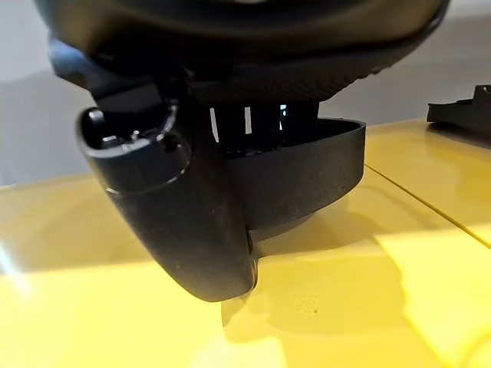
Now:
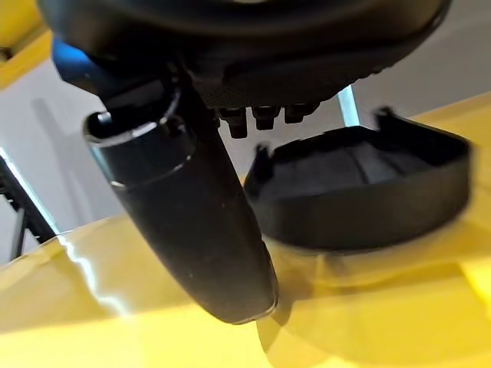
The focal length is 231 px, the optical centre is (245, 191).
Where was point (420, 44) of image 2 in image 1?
on the gripper
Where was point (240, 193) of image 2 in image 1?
on the gripper
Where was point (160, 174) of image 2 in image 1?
on the gripper
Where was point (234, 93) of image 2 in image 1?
on the gripper
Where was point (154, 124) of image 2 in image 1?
moved
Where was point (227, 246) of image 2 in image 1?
on the gripper
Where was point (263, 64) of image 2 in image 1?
on the gripper
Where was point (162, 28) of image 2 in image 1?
on the gripper
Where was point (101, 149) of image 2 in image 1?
on the gripper
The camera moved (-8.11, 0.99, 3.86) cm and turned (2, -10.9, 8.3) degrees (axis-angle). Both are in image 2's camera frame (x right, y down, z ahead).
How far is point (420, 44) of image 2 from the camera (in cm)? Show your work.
In image 1: it moves with the camera, so can't triangulate
Estimated depth ≈ 5.7 cm
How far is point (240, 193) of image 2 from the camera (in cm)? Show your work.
In image 1: it moves with the camera, so can't triangulate
Estimated depth ≈ 7.0 cm
